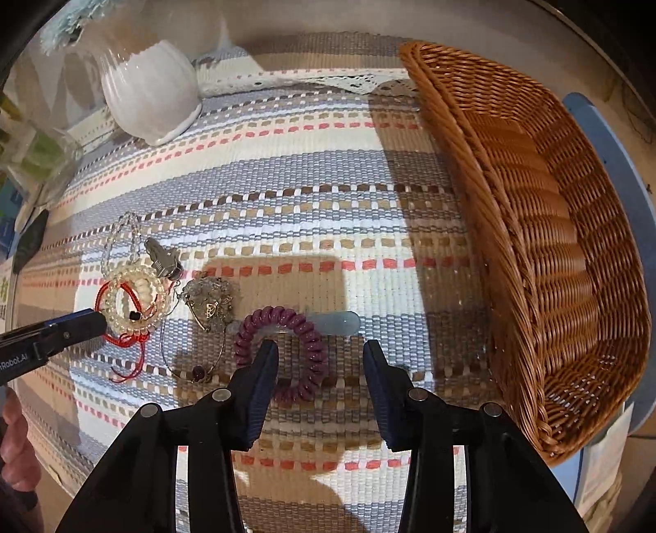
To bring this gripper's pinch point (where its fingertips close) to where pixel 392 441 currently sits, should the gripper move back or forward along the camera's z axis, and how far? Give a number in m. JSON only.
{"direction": "back", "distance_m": 0.067}

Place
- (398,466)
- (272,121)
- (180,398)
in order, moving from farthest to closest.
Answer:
(272,121) → (180,398) → (398,466)

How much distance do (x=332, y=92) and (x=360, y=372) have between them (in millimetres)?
247

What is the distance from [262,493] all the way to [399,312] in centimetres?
15.0

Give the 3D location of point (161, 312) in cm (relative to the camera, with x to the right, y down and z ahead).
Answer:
(-11.5, 2.3, 15.4)

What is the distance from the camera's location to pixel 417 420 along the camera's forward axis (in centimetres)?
6.6

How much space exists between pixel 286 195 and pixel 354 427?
0.157m

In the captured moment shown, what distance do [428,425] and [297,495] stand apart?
0.119m

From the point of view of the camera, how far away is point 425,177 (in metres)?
0.166

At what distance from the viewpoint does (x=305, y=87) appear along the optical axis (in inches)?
8.08

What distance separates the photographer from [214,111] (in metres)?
0.209

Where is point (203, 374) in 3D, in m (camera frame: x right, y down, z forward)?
(-0.074, 0.059, 0.138)

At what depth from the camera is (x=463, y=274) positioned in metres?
0.146

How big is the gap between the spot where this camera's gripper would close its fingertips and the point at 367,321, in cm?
3.2

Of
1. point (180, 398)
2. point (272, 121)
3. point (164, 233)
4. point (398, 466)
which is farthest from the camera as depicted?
point (272, 121)

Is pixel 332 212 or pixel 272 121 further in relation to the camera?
pixel 272 121

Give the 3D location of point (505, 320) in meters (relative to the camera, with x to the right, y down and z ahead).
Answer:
(0.079, 0.018, 0.088)

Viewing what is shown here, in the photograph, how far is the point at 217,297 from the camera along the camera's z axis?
153 mm

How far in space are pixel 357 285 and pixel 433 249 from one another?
0.056 meters

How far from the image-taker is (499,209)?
86 mm

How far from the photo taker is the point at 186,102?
17.7 cm

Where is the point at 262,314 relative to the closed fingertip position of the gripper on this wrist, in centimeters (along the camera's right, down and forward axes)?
(-3.4, -1.8, 0.6)

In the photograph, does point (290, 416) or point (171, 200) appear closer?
point (290, 416)

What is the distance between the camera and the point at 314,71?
0.202 m

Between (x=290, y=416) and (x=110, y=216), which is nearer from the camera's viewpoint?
(x=290, y=416)

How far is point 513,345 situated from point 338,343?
0.094m

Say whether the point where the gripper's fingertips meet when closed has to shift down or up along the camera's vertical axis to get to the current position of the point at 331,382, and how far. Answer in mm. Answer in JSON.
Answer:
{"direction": "down", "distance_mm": 22}
